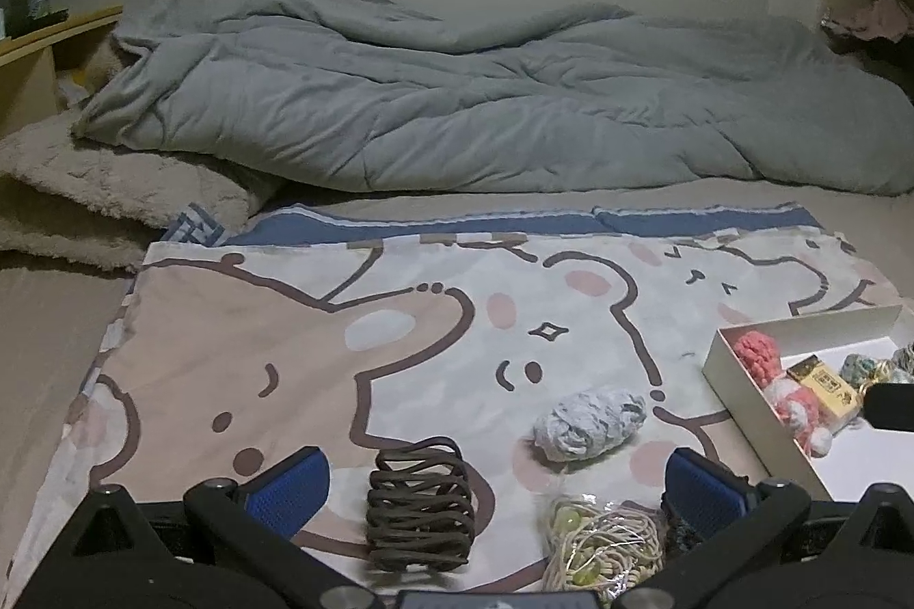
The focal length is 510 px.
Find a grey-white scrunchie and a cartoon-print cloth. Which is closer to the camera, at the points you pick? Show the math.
Grey-white scrunchie: at (591, 422), depth ≈ 34.3 cm
Cartoon-print cloth: at (280, 354), depth ≈ 41.9 cm
Comparison: 34.3 < 41.9
Closer to the camera: grey-white scrunchie
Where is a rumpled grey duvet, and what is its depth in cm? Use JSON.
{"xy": [499, 94], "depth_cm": 76.4}
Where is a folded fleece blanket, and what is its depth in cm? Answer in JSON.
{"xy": [102, 190], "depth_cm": 45.8}
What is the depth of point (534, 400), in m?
0.399
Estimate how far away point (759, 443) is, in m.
0.365
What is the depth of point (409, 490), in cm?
29.3
